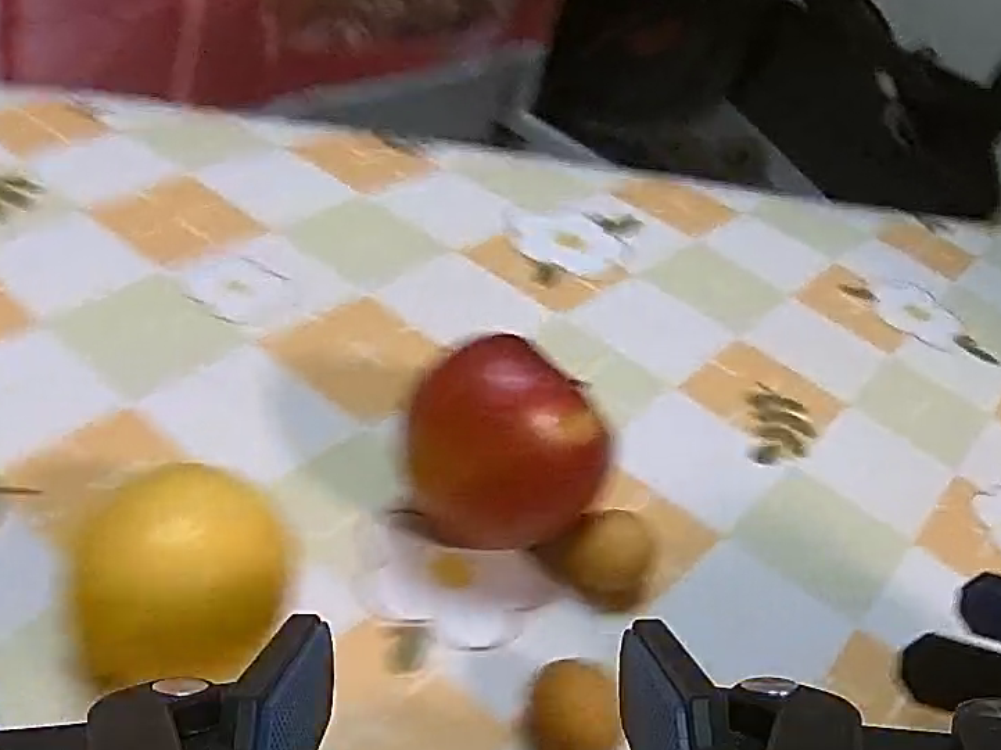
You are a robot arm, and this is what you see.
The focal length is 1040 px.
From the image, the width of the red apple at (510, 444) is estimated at 6 centimetres.
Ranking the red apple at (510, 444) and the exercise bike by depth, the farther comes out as the exercise bike.
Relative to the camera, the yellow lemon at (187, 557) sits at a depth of 23 centimetres.
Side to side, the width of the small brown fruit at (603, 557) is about 3 centimetres.
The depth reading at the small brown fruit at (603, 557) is 30 centimetres.
